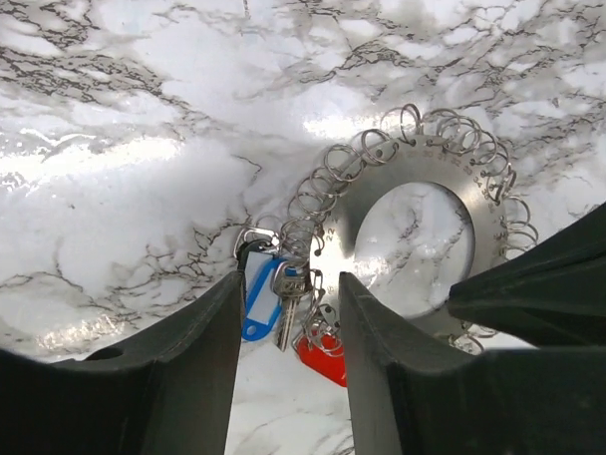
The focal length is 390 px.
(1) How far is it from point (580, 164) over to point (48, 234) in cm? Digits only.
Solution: 33.4
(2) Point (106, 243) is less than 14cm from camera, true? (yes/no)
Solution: No.
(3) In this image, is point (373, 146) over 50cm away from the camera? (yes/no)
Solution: No.
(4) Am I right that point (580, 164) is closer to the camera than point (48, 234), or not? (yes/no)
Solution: No.
